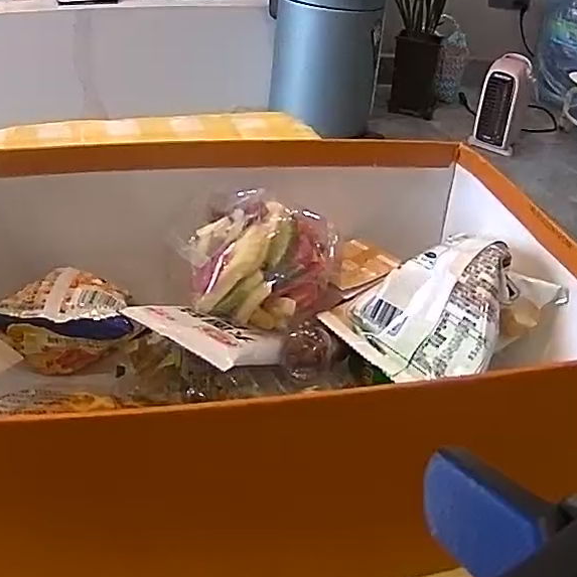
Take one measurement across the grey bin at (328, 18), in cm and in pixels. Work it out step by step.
Physical size ≈ 23.4 cm
Edge pixels: (274, 46), (376, 59)
Apparent size = √((376 - 274)² + (59 - 46)²) = 103 px
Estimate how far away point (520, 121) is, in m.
1.806
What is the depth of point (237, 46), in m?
1.753
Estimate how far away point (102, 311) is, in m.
0.384
